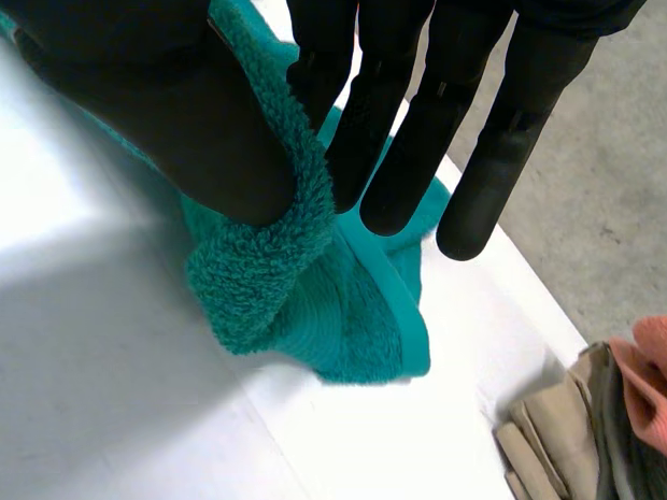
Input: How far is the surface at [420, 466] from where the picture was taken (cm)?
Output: About 21.6 centimetres
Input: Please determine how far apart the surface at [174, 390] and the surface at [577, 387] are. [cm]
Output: About 25.7 centimetres
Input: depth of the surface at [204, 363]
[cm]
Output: About 16.5 centimetres
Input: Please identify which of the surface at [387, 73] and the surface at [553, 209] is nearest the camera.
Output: The surface at [387, 73]
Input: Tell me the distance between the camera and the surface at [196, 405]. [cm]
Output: About 15.4 centimetres
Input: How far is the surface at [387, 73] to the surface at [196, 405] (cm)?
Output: About 13.1 centimetres
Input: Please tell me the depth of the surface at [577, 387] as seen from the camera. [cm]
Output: About 28.1 centimetres
